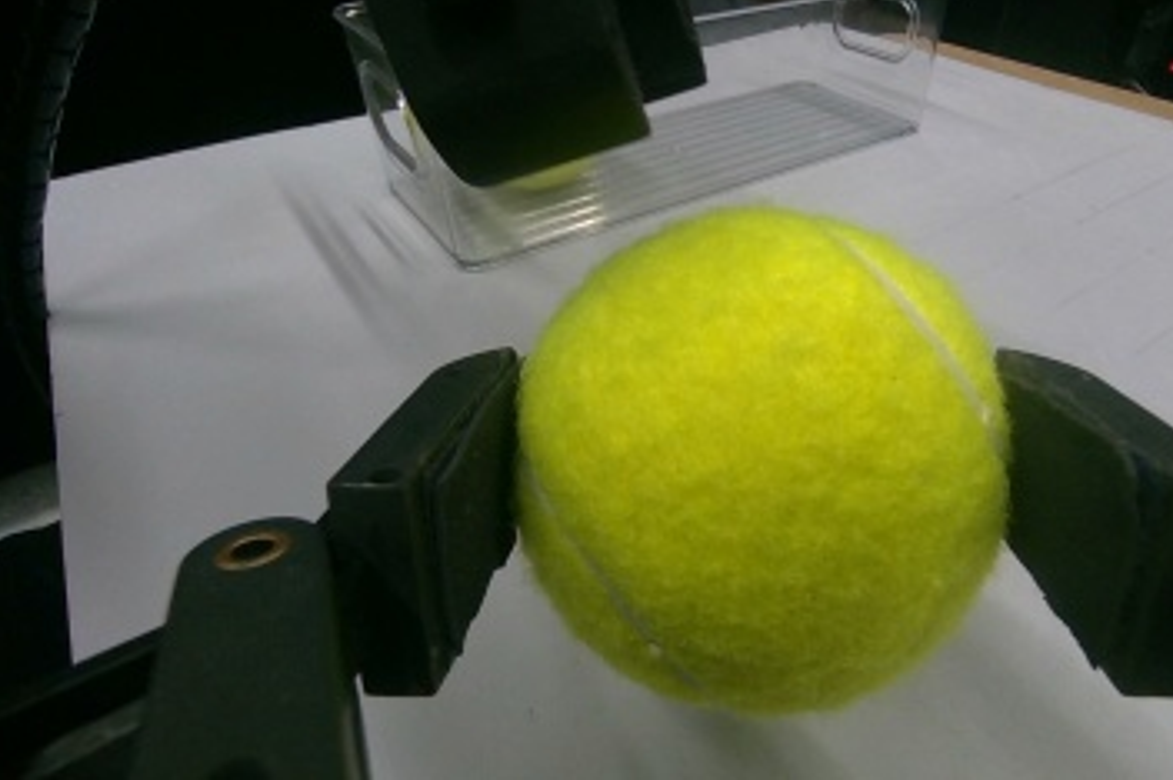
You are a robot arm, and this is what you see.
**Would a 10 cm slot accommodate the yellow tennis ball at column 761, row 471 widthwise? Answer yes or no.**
yes

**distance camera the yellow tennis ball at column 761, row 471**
I'd say 6.0 cm.

